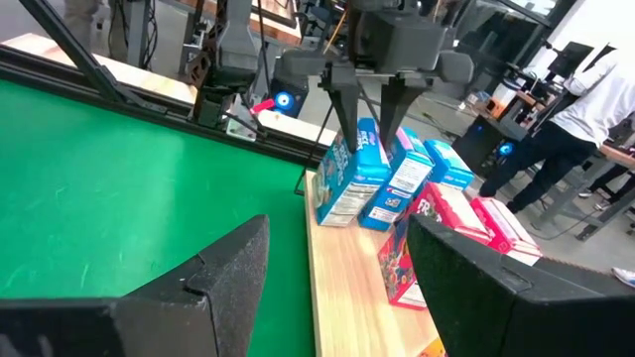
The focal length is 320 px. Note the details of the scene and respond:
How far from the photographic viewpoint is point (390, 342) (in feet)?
1.015

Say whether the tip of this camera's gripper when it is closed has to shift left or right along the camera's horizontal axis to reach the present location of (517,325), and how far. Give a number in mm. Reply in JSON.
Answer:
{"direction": "right", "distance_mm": 26}

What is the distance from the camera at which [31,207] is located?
32.9 cm

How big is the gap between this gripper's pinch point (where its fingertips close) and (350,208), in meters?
0.273

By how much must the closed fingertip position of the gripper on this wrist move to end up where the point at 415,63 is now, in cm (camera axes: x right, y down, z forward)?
(6.7, -10.7, 14.2)

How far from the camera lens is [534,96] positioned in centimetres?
309.4

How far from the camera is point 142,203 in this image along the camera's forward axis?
0.385 metres

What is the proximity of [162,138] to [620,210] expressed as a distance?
3.710 metres

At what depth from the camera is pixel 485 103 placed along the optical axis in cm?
360.3

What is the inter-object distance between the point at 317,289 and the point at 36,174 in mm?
344

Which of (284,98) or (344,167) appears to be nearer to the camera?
(344,167)

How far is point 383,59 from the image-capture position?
254 mm

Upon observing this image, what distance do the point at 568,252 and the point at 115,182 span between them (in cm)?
320.1

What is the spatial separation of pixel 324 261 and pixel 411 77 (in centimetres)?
21.4

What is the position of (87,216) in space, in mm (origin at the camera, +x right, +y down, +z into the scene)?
(-247, 42, 345)

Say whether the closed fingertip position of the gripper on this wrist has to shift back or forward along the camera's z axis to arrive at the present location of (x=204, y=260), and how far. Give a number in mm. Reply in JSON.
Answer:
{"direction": "back", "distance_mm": 37}

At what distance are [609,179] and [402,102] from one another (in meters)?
3.926

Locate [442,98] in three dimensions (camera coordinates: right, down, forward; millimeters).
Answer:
(1705, -1069, 4351)

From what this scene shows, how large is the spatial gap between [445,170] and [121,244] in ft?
1.234

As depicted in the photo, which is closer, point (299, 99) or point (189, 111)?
point (189, 111)

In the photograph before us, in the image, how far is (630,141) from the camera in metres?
2.366

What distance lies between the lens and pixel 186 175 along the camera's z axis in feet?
1.495

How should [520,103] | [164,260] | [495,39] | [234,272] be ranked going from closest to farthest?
[234,272] < [164,260] < [520,103] < [495,39]

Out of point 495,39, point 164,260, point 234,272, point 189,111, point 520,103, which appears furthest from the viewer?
point 495,39

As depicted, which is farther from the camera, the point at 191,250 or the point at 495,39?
the point at 495,39

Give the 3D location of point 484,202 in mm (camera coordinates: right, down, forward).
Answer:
(181, 27, 344)

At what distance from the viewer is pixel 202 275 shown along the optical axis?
6.5 centimetres
